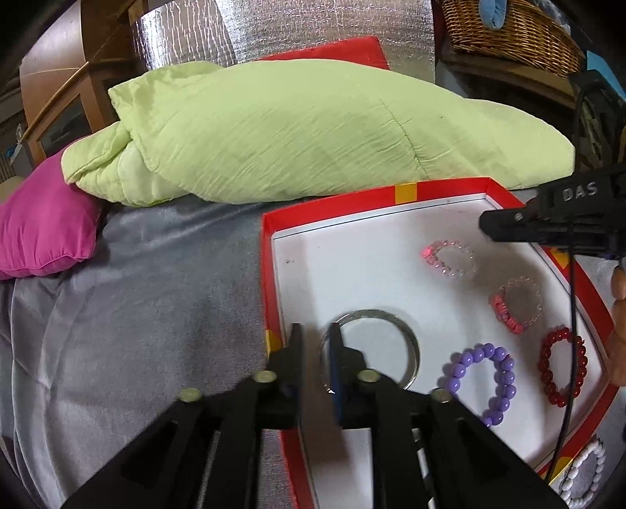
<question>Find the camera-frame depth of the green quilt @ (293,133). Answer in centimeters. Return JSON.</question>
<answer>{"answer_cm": 20.0}</answer>
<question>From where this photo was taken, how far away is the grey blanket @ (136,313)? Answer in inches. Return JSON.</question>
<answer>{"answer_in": 7.8}</answer>
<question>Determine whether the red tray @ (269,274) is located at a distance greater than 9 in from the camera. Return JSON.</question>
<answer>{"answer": false}</answer>
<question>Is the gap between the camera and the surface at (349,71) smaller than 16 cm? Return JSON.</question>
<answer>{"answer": false}</answer>
